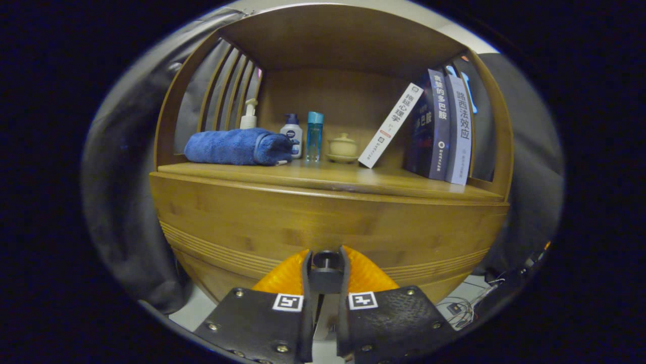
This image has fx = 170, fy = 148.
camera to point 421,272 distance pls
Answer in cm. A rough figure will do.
Around 15 cm.
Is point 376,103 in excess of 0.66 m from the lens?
no
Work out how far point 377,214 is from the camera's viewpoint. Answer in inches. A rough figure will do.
Close to 5 in.
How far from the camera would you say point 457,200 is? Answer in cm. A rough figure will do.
That's 14 cm.
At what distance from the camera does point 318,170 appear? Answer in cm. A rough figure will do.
21 cm.
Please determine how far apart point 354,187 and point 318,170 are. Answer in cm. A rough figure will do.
8 cm
